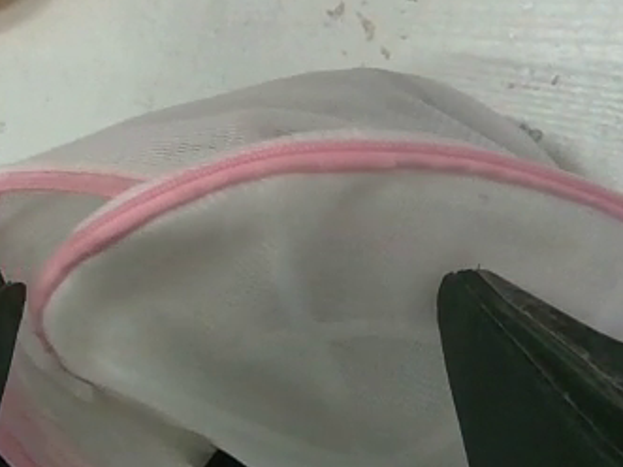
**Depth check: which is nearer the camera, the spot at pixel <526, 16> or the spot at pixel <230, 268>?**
The spot at pixel <230, 268>

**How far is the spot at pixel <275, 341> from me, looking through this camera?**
0.157 m

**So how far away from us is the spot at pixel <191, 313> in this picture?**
0.152 m

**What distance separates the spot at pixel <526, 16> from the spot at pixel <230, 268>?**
0.181 m

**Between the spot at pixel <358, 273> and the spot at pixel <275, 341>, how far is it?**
0.023 m

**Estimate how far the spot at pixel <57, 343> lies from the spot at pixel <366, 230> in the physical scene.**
0.064 m

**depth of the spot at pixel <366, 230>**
0.140 m

